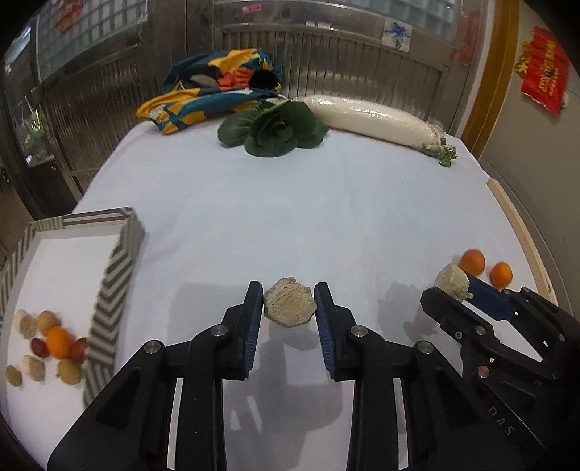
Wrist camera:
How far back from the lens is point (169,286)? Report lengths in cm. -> 17.1 centimetres
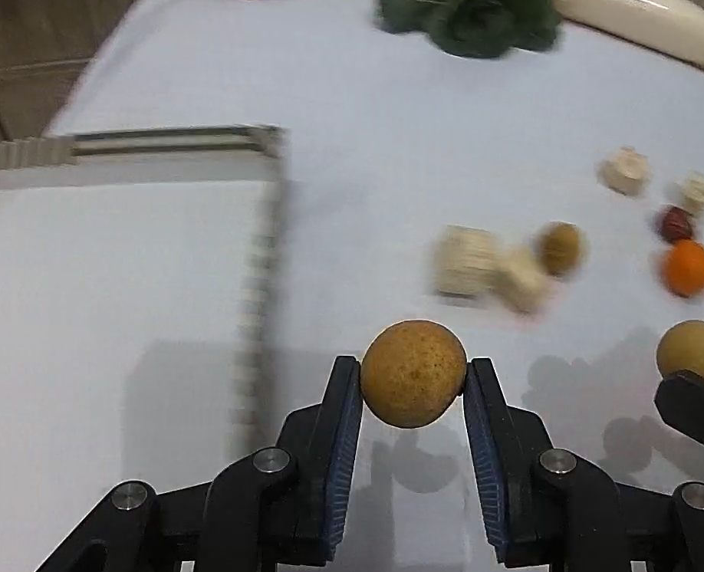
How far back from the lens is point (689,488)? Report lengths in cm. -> 6.2 centimetres
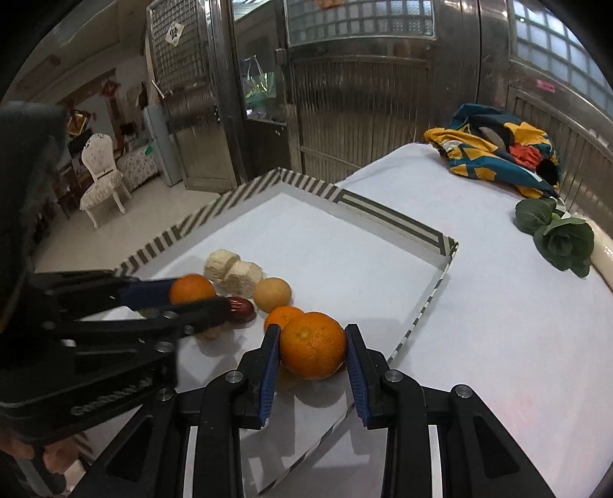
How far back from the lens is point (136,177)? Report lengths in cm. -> 229.4 centimetres
